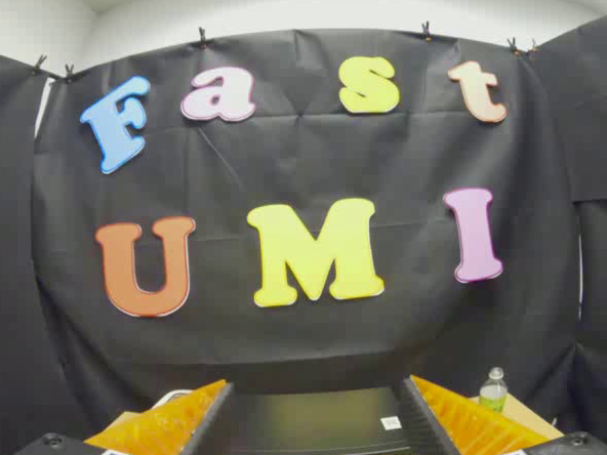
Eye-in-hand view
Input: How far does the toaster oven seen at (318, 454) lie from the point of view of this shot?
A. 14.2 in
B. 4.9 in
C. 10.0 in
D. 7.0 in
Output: A
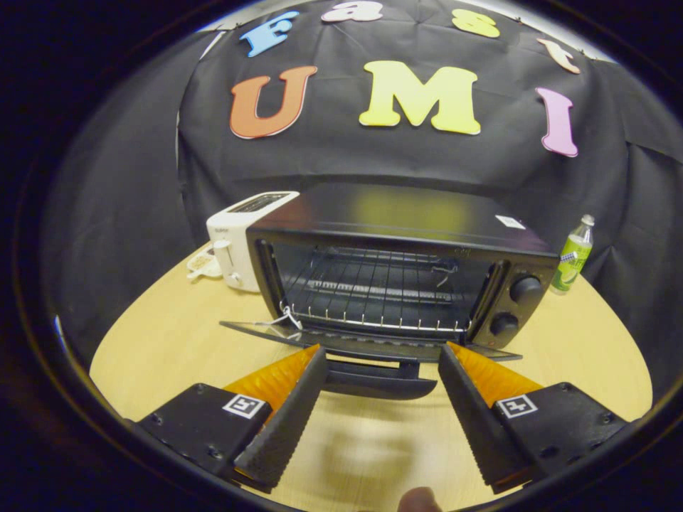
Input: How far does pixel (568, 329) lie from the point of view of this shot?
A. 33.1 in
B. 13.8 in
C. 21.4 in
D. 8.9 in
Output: D
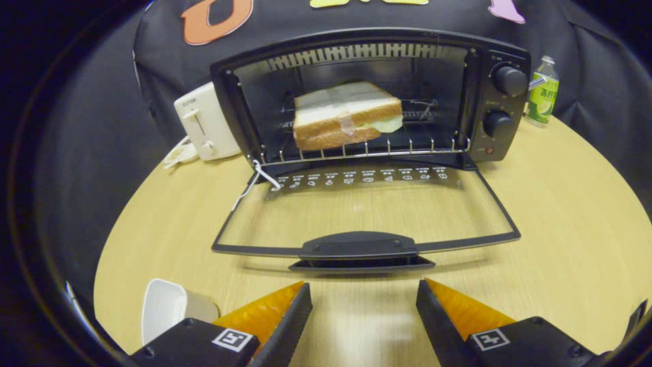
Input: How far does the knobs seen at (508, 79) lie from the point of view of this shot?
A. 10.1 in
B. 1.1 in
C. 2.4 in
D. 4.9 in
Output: D
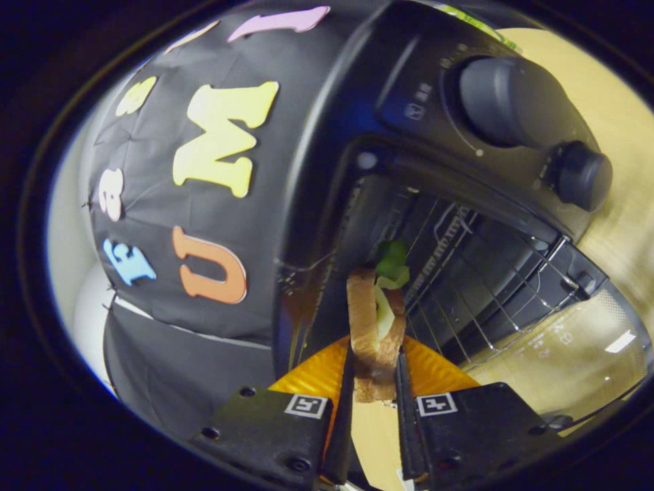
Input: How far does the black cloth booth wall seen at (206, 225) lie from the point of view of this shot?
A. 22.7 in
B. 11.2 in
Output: A
